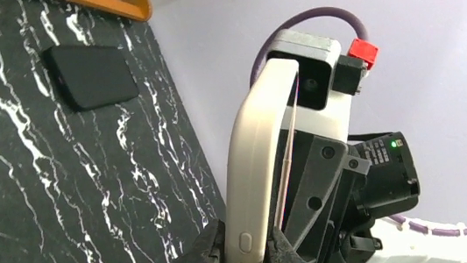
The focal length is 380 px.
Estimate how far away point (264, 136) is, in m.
0.100
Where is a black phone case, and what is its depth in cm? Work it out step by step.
Location: (88, 68)
Edges: (78, 46), (104, 105)
Size in pixels = √((104 − 78)² + (105 − 46)²) = 64 px
Real size ≈ 7.6 cm
Distance from the camera = focal length × real size / size in pixels = 380 × 7.6 / 64 = 45.1 cm
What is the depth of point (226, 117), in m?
0.761
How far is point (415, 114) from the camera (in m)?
0.686
